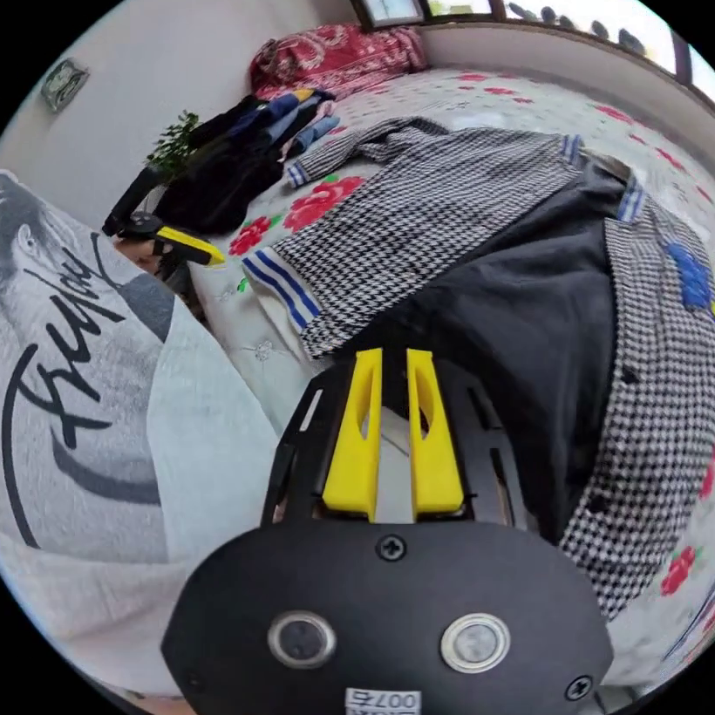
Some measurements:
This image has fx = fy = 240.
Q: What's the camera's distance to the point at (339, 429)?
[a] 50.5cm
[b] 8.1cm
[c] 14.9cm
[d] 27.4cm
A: b
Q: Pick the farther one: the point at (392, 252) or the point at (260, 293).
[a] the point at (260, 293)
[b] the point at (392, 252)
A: a
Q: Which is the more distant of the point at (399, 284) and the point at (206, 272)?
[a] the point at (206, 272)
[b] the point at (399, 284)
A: a
